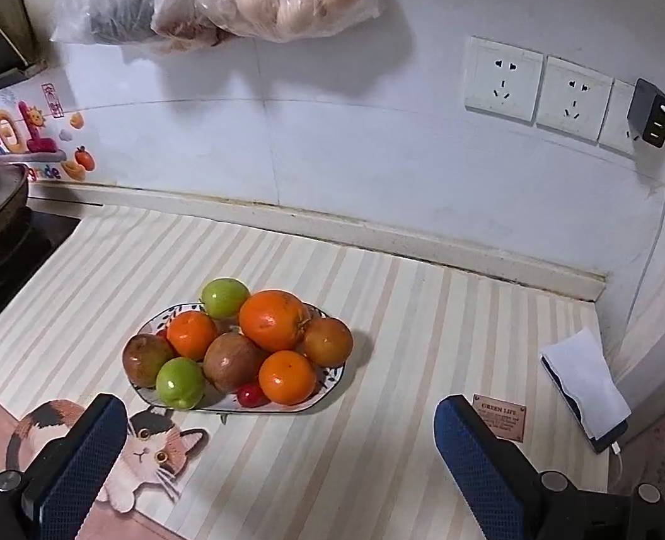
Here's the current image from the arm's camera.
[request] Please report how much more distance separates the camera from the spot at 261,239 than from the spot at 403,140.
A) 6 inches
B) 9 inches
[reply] A
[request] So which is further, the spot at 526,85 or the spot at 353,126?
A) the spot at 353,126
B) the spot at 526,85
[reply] A
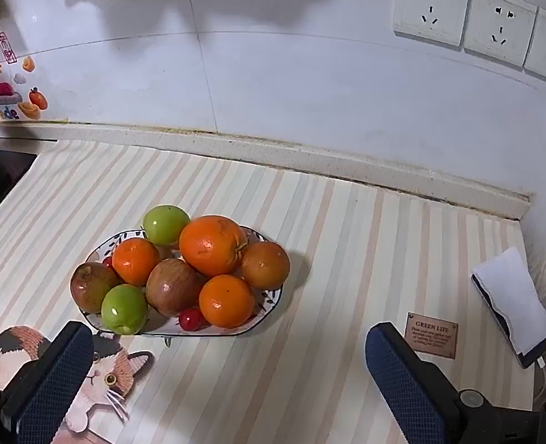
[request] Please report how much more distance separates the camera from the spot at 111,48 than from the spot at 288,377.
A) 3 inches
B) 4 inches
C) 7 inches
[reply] B
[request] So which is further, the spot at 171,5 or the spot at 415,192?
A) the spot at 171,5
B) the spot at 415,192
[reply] B
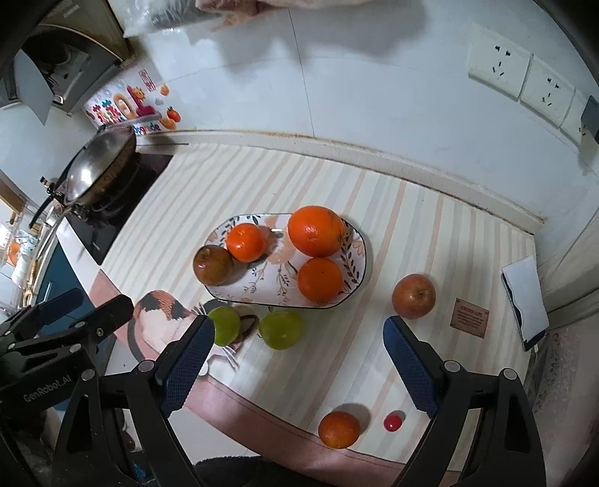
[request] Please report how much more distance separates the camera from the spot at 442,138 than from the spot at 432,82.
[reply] 3 inches
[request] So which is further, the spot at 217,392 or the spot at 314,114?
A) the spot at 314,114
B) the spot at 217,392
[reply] A
